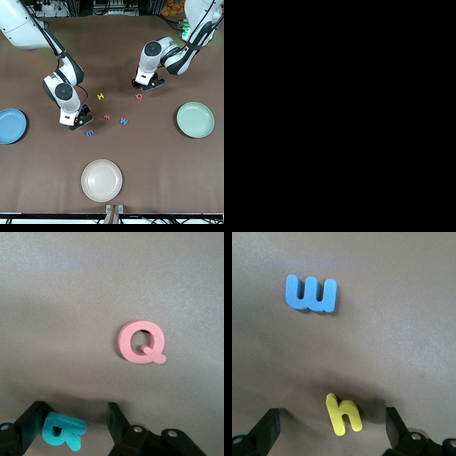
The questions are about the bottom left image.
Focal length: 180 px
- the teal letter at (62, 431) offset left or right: Left by 0.3 inches.
